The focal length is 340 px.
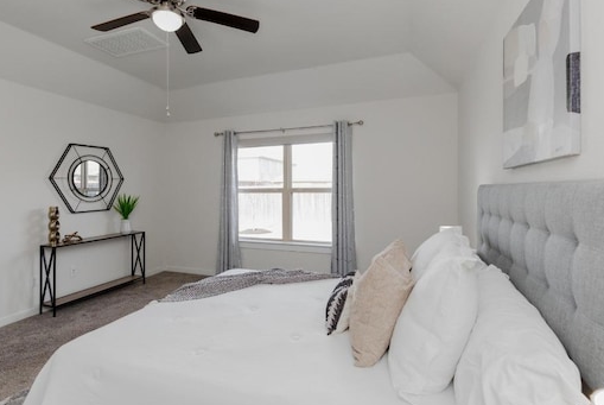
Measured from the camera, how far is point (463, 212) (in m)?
3.50

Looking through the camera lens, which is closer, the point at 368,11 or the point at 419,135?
the point at 368,11

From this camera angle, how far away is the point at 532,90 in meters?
1.44

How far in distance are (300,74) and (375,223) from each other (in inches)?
77.8

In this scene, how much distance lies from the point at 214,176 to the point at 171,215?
3.25 feet

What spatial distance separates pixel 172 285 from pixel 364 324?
367cm

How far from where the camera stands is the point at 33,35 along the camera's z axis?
288cm

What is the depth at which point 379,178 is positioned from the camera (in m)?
4.16

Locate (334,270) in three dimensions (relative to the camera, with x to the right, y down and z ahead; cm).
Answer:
(38, 82, 421)

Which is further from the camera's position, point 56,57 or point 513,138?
point 56,57

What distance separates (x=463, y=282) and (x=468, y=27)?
197 centimetres

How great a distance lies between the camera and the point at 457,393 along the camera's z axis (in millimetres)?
1079

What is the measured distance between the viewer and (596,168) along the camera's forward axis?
1048 millimetres

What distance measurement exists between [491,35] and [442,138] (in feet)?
5.95

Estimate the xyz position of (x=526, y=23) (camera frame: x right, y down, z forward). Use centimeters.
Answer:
(98, -78, 150)

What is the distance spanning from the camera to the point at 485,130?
7.98 feet

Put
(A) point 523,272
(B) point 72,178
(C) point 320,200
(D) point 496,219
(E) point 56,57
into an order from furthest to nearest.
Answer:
(C) point 320,200
(B) point 72,178
(E) point 56,57
(D) point 496,219
(A) point 523,272

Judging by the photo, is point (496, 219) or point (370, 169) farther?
point (370, 169)

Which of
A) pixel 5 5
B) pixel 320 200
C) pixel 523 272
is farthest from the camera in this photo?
pixel 320 200

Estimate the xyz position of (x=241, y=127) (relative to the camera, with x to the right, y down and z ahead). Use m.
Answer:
(-0.86, -1.05, 4.71)

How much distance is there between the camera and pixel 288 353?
1415mm

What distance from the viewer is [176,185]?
516 centimetres

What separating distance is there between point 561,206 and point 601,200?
0.74 feet
